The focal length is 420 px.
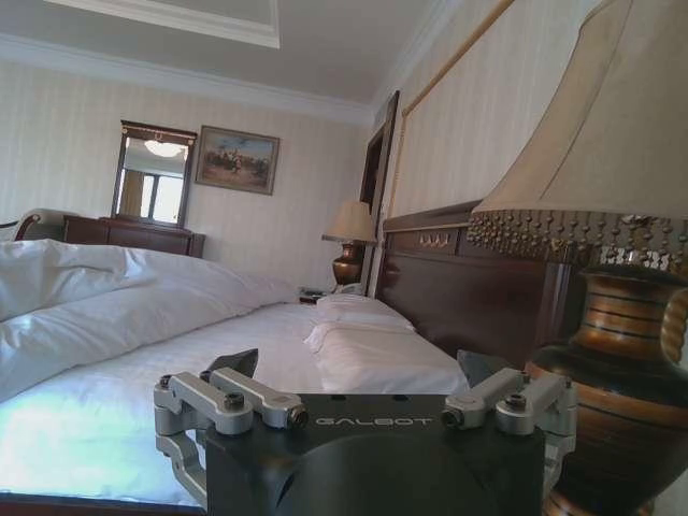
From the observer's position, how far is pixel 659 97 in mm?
423

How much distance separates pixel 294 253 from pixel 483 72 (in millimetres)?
3066

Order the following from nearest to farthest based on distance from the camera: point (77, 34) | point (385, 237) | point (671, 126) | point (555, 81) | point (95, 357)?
point (671, 126) < point (95, 357) < point (555, 81) < point (385, 237) < point (77, 34)

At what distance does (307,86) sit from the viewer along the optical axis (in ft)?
13.706

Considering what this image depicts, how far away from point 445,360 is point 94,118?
441.8cm

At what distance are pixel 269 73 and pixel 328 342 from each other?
3.385 meters

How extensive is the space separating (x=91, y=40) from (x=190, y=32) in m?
1.152

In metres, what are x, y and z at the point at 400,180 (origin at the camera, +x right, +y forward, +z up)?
(0.416, 2.855, 0.551)

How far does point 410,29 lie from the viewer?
9.399 ft

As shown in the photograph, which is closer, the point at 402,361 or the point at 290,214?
the point at 402,361

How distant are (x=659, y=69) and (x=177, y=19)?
370.2cm

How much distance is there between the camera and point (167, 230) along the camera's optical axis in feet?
12.690

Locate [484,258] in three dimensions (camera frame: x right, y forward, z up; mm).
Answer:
(468, 1356, 9)

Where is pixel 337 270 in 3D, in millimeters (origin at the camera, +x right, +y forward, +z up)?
(-14, 3223, -68)

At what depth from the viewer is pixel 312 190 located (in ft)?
14.695

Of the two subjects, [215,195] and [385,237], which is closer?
[385,237]

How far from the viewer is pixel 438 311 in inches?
67.14

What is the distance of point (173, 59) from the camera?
3979 millimetres

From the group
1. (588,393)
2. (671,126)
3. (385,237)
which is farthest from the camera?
(385,237)

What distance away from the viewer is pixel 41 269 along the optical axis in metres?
1.063

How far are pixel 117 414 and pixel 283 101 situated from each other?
4.048m

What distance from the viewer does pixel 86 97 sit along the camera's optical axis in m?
4.175

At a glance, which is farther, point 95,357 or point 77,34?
point 77,34
